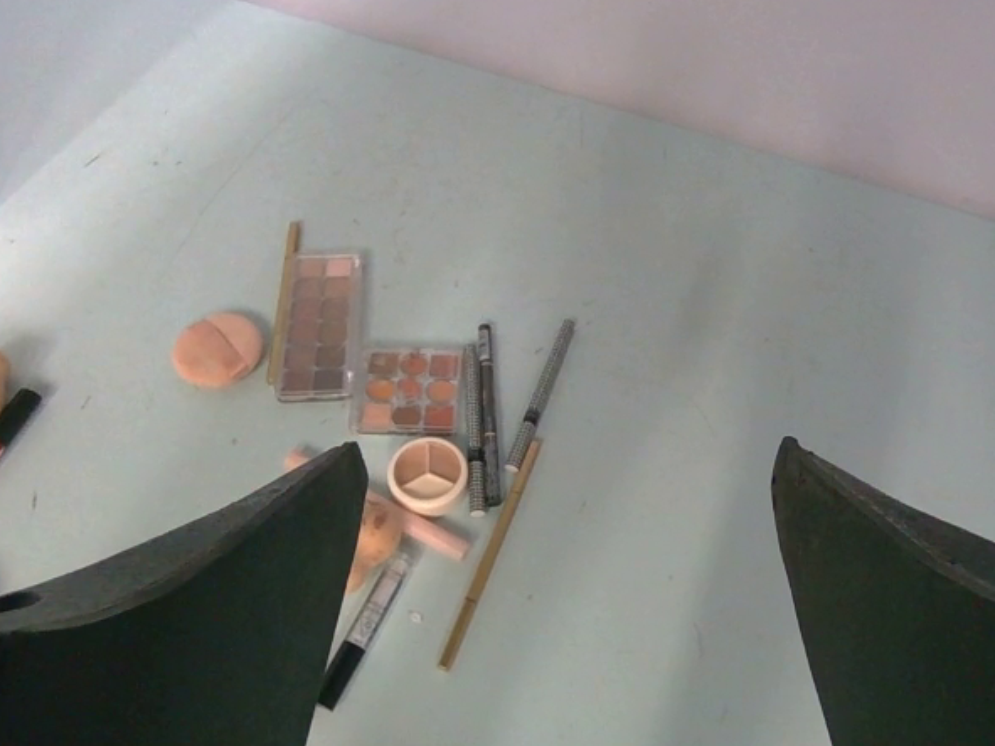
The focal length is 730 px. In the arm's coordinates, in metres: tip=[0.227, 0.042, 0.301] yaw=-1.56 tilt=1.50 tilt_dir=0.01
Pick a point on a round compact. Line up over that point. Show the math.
Round compact: at (426, 463)
Spot straight below the gripper: (520, 723)
Offset right in the picture ≈ -0.064 m
Offset up in the picture ≈ 0.148 m
Picture right, in the arm's axes = (cos(yaw), sin(yaw)) = (cos(-1.56), sin(-1.56)) = (0.011, -1.000)
Picture up, in the arm's axes = (-sin(yaw), cos(yaw)) = (1.000, 0.011)
Move = offset right × picture right + offset up × picture up = -0.064 × (0.011, -1.000) + 0.148 × (1.000, 0.011) = (0.147, 0.066) m
Target = tip + move = (0.227, 0.042) + (0.147, 0.066) = (0.374, 0.108) m
Length of the move = √(0.147² + 0.066²) = 0.161 m
Lined up before moving (within 0.02 m)? 0.161 ≥ 0.02, so no
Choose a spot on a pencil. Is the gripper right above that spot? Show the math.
Pencil: at (521, 479)
Spot straight below the gripper: (520, 723)
Offset right in the picture ≈ -0.005 m
Offset up in the picture ≈ 0.144 m
Picture right, in the arm's axes = (cos(yaw), sin(yaw)) = (cos(-1.56), sin(-1.56)) = (0.011, -1.000)
Picture up, in the arm's axes = (-sin(yaw), cos(yaw)) = (1.000, 0.011)
Move = offset right × picture right + offset up × picture up = -0.005 × (0.011, -1.000) + 0.144 × (1.000, 0.011) = (0.144, 0.007) m
Target = tip + move = (0.227, 0.042) + (0.144, 0.007) = (0.371, 0.049) m
Length of the move = √(0.144² + 0.007²) = 0.144 m
Lined up (within 0.02 m)? 0.144 ≥ 0.02, so no
